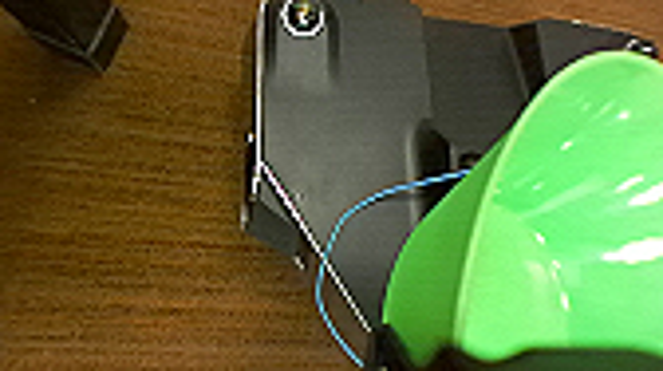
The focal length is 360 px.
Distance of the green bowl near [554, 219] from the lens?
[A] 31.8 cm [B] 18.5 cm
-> [B] 18.5 cm
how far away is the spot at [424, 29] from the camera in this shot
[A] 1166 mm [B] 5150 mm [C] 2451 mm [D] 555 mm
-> [D] 555 mm
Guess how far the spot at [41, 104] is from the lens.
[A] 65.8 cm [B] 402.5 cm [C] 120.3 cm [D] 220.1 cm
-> [A] 65.8 cm
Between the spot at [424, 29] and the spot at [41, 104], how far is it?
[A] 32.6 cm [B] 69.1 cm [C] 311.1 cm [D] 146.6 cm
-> [B] 69.1 cm
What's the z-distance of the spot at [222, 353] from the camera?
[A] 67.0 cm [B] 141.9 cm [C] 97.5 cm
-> [A] 67.0 cm
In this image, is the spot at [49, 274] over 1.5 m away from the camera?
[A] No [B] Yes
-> [A] No
